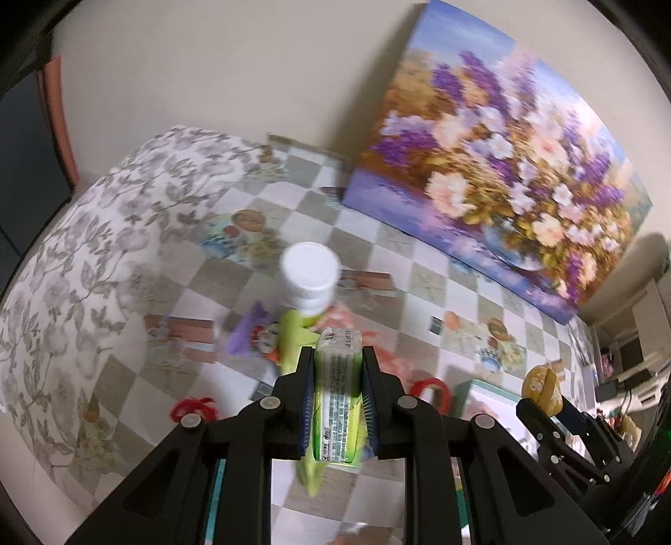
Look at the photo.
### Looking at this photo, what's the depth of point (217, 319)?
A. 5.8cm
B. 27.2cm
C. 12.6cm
B

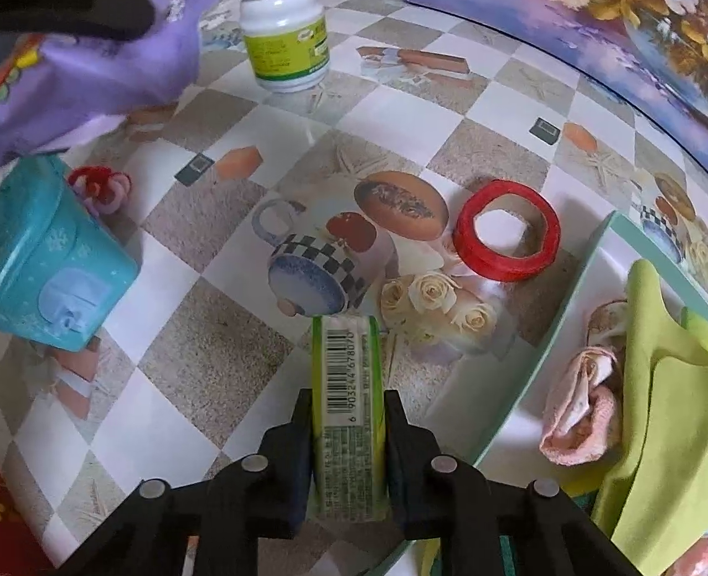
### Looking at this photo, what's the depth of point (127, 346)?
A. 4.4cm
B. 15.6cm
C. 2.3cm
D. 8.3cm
B

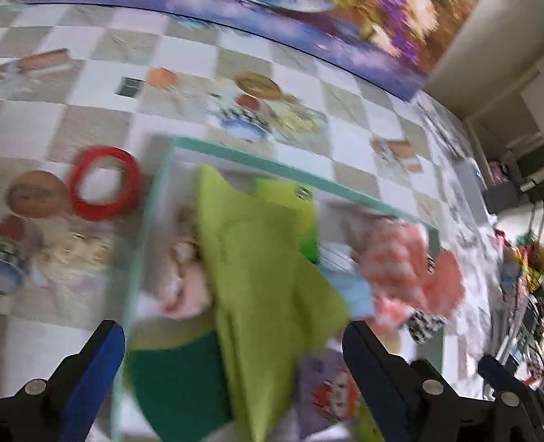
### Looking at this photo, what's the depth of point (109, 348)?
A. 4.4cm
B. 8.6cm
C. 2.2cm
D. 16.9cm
B

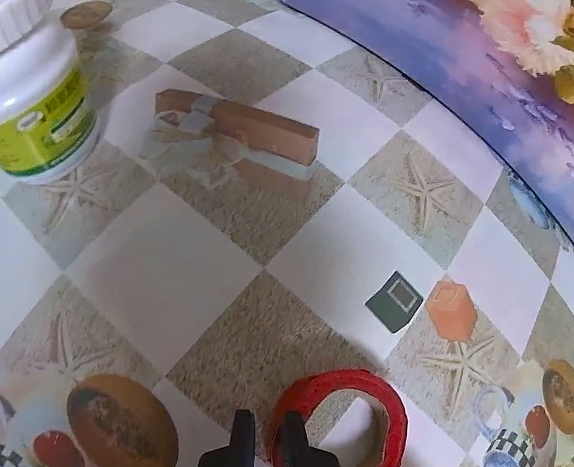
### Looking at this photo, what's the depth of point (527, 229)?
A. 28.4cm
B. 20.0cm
B

